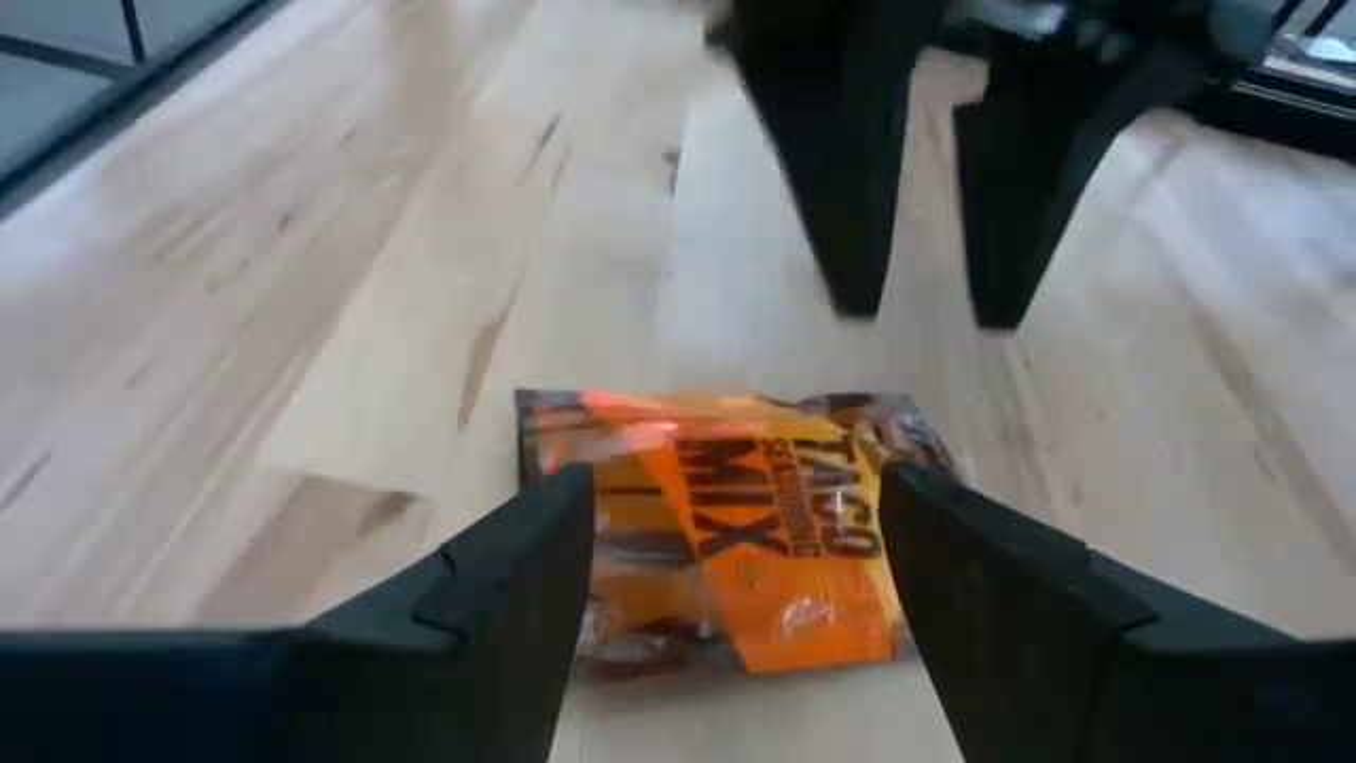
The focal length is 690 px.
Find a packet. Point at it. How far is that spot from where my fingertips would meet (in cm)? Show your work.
Where the fingertips would meet: pixel (743, 495), depth ≈ 10.9 cm
Packet: pixel (742, 569), depth ≈ 14.8 cm
Ahead = object depth - fingertip depth = 14.8 - 10.9 = 3.9 cm
Right of the fingertips ≈ 0.4 cm
Down from the fingertips ≈ 2.3 cm
Distance = √(ahead² + right² + down²) = √(3.9² + 0.4² + 2.3²) = 4.5 cm
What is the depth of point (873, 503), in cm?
16.3
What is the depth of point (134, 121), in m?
0.232
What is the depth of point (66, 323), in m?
0.175
